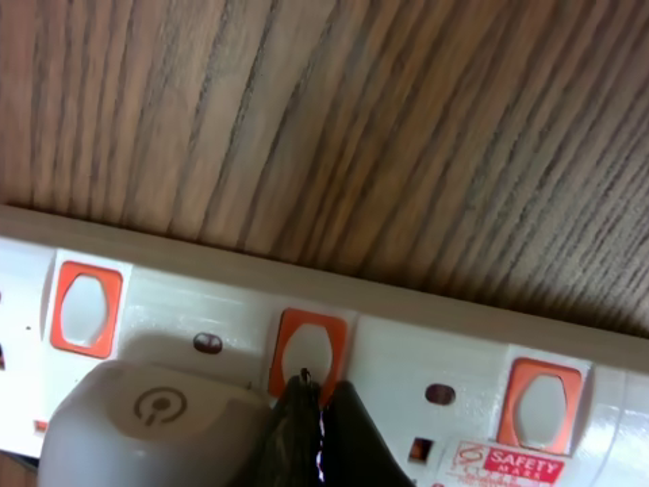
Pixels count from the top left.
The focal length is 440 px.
Question: Which is nearest the camera out of the point at (38, 79) and the rounded white adapter at (160, 420)?
Answer: The rounded white adapter at (160, 420).

Question: Which is nearest the camera out of the point at (264, 406) and the point at (92, 173)?
Answer: The point at (264, 406).

Question: Which is nearest the camera out of the point at (530, 135) and the point at (95, 418)?
Answer: The point at (95, 418).

Question: How far away from the viewer does the point at (218, 131) sit, in centimetres?
Answer: 10.8 centimetres.

